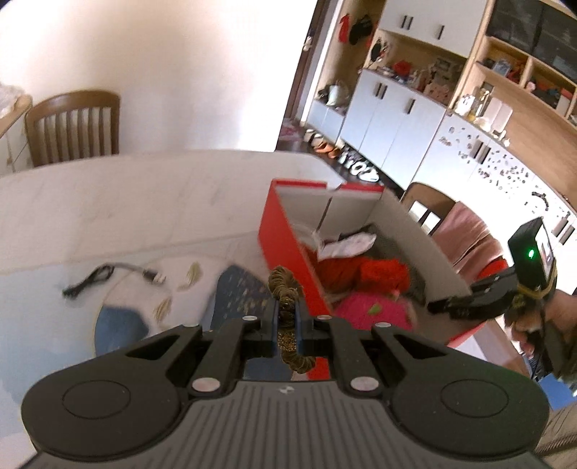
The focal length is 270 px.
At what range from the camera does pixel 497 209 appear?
1.38 metres

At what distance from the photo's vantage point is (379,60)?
2.09 metres

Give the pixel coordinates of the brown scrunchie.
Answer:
(286, 289)

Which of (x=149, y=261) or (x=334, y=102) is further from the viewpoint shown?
(x=334, y=102)

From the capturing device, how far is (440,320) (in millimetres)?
316

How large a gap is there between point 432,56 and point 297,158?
7.270 feet

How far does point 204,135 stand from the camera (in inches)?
47.88

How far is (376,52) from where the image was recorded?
2019 mm

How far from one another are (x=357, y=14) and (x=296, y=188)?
3.10 metres

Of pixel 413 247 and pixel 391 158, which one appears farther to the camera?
pixel 391 158

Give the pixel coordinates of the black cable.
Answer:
(105, 278)

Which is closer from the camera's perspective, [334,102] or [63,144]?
[63,144]

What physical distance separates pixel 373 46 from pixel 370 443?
282.1cm

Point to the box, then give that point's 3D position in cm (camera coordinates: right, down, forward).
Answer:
(289,253), at (0.4, 1.4, 29.9)

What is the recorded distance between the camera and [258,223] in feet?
1.48

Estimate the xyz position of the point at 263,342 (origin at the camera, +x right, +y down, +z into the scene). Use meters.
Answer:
(-0.008, 0.035, 0.089)

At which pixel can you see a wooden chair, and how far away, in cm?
(72,126), 79.0 cm

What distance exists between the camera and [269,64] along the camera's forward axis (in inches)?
43.16

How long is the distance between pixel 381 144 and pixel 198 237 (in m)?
2.21

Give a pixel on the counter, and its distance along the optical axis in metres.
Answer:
[108,202], 0.391 metres

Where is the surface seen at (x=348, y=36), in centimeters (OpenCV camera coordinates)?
(70.3, -225.4, 230.6)

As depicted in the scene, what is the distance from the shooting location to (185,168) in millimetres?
516
